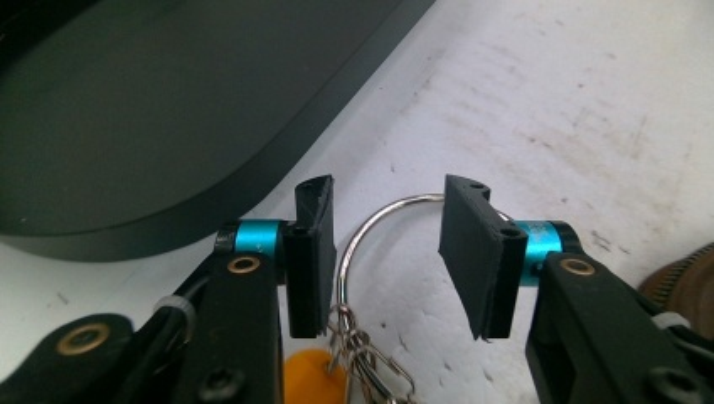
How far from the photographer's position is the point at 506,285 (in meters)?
0.076

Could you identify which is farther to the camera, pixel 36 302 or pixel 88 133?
pixel 88 133

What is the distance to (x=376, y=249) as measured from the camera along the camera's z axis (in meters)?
0.140

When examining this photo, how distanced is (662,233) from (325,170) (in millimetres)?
144

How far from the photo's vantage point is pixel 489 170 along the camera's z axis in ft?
0.520

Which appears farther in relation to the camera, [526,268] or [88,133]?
[88,133]

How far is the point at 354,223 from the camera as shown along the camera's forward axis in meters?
0.143

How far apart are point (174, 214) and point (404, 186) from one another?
0.087 m

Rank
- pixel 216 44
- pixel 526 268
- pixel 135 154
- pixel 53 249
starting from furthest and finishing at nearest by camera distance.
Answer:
pixel 216 44, pixel 135 154, pixel 53 249, pixel 526 268

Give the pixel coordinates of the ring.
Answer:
(396, 204)

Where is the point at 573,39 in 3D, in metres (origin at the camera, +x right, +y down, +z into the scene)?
(0.118, -0.089, 0.198)

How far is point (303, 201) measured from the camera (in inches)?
3.55

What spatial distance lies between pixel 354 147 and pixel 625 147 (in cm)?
12.8

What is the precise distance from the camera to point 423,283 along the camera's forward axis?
0.136 meters

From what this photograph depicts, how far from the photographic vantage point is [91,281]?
0.127 meters

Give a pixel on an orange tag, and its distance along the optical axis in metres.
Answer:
[307,379], 0.118 metres

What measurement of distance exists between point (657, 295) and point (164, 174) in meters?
0.190

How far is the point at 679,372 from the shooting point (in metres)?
0.047

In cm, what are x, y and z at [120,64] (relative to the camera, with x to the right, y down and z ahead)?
(-10.7, -6.2, 16.4)
